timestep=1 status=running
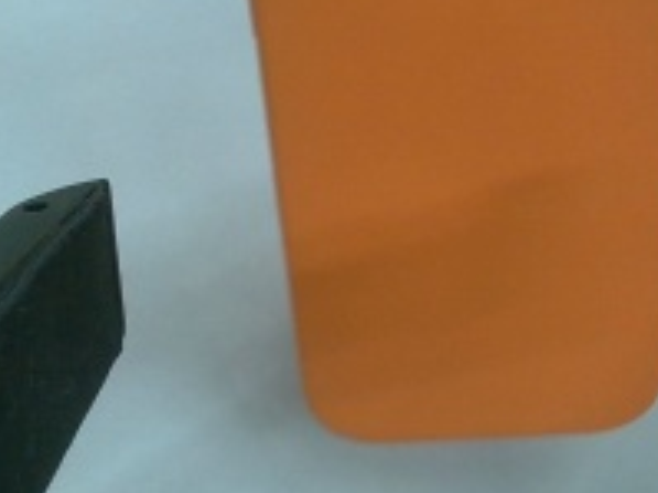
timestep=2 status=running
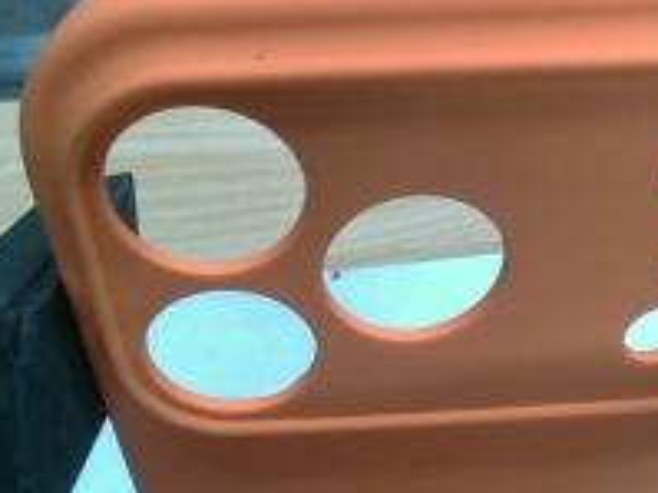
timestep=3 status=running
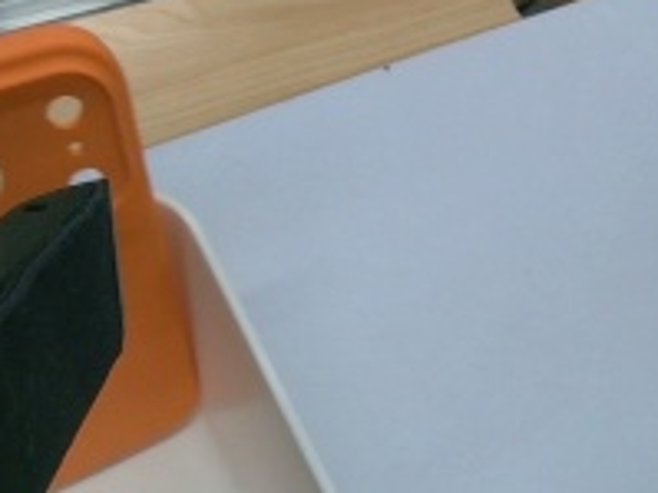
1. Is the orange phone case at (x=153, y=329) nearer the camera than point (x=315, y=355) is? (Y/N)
Y.
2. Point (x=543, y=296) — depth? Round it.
33 cm.
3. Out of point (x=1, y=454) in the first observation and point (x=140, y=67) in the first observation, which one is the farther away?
Point (x=140, y=67) in the first observation.
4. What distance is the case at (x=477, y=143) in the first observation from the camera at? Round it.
13 cm.
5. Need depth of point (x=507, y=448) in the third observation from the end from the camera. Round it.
21 cm.
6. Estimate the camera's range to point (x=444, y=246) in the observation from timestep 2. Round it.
28 cm.
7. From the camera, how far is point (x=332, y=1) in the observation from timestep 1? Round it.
12 cm.
